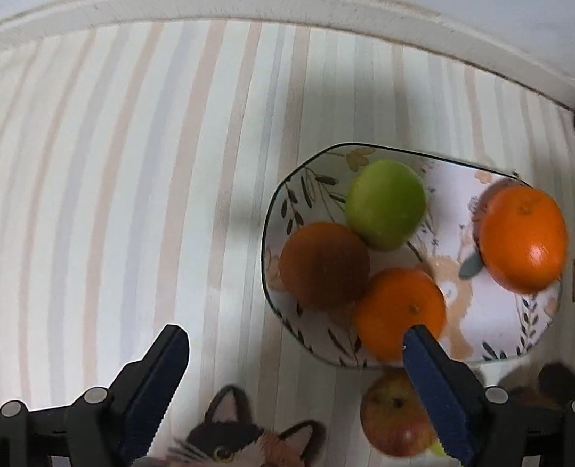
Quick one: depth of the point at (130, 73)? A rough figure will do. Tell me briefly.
Maybe 10 inches.
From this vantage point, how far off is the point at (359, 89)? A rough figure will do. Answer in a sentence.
The camera is 10 inches from the point at (359, 89).
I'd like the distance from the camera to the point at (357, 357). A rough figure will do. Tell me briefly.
Roughly 8 inches.
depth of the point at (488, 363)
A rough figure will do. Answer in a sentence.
The point at (488, 363) sits about 9 inches away.
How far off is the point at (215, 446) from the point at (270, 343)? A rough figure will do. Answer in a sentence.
They're about 4 inches apart.
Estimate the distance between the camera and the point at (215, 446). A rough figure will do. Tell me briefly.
Roughly 8 inches.
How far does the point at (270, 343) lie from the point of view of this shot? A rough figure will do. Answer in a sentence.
It's 9 inches away.
